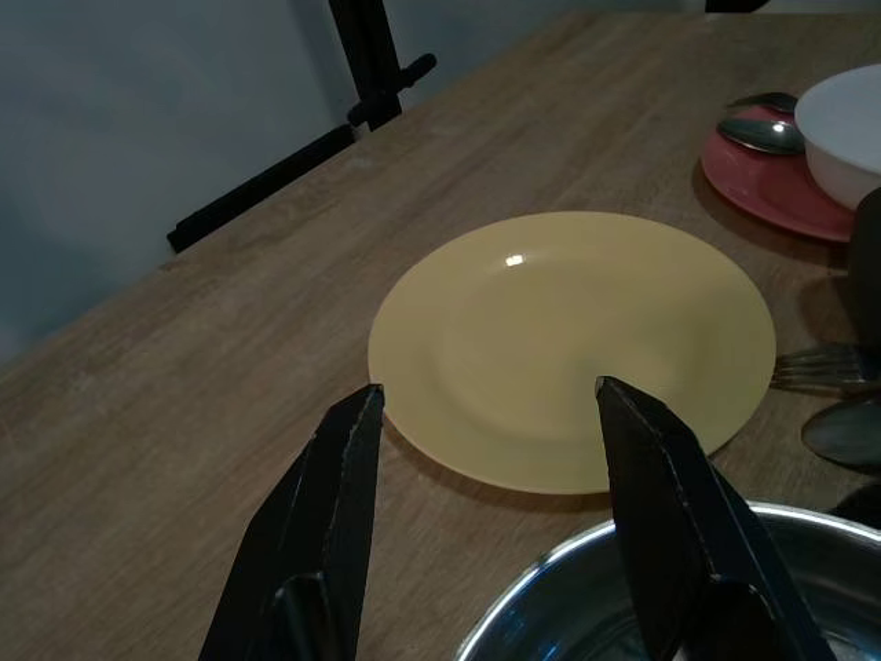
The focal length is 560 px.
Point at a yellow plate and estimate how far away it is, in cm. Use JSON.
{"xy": [493, 336], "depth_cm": 32.9}
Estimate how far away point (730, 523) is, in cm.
6.9
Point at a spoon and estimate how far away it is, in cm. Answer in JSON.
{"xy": [843, 433], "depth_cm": 24.6}
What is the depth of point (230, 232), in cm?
48.1
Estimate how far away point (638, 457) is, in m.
0.088
